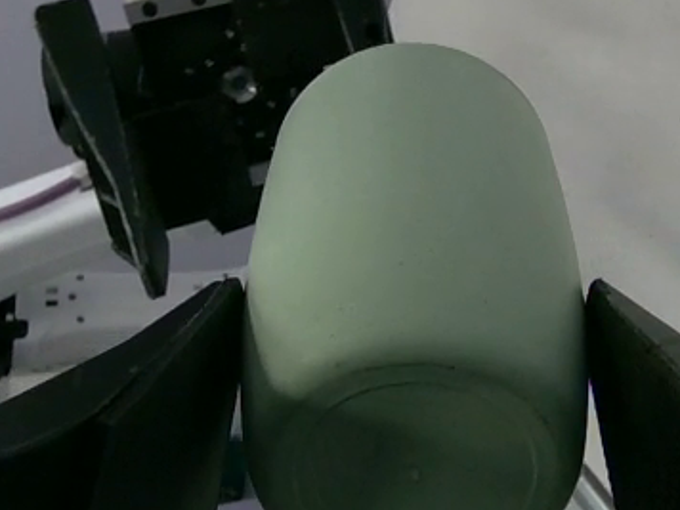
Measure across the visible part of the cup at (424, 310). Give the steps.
Real size ≈ 5.6 cm
Opposite edges: (247, 310), (583, 310)
Size in the image = 583 - 247 = 336 px
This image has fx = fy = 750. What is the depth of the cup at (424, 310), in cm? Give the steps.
Distance from the camera = focal length × real size / size in the image = 750 × 5.6 / 336 = 12.5 cm
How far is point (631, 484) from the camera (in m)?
0.11
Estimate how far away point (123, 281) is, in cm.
58.0
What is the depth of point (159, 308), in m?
0.59
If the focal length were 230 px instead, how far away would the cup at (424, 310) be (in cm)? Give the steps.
Distance from the camera = focal length × real size / size in the image = 230 × 5.6 / 336 = 3.8 cm
